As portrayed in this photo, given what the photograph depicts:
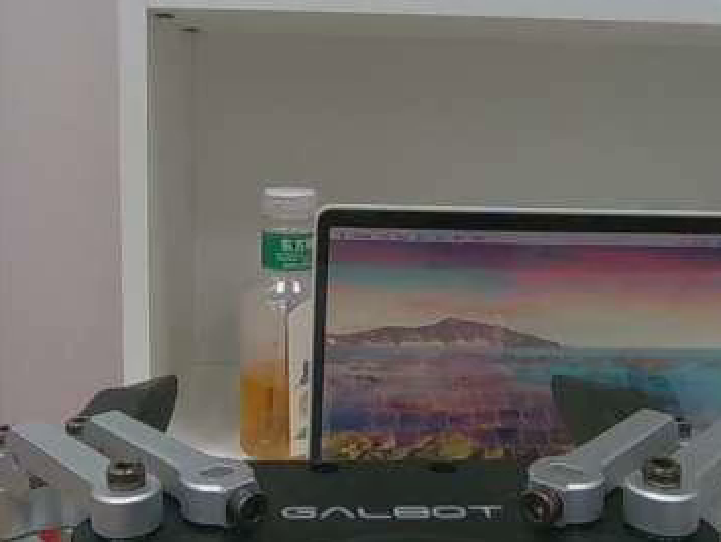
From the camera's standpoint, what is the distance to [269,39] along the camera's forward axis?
737 mm

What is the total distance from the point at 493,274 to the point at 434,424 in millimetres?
106

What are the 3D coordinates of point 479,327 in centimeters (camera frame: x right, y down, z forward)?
(6.9, 3.2, 47.8)

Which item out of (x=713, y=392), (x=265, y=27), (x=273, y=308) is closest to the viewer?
(x=713, y=392)

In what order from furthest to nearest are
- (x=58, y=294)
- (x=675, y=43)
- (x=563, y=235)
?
(x=58, y=294) → (x=675, y=43) → (x=563, y=235)

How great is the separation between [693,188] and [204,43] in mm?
497

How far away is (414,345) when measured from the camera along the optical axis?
18.92 inches

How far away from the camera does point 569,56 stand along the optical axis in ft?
2.502

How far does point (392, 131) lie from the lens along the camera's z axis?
30.15 inches

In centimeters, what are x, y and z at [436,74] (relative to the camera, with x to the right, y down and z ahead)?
(7.2, -18.8, 75.7)

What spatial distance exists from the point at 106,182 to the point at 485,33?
0.383 m

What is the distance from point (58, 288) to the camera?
0.786 meters

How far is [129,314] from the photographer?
523mm

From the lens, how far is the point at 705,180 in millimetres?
802

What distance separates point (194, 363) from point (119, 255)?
0.430 ft

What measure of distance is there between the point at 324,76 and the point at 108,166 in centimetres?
22.6

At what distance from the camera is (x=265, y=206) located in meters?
0.565

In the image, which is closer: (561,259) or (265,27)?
(561,259)

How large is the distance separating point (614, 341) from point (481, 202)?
0.320 meters

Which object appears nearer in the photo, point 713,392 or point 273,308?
point 713,392

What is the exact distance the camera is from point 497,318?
18.78 inches

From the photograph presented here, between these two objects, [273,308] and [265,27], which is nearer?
[273,308]

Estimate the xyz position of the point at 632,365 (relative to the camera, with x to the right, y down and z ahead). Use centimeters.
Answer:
(16.4, 5.6, 49.8)
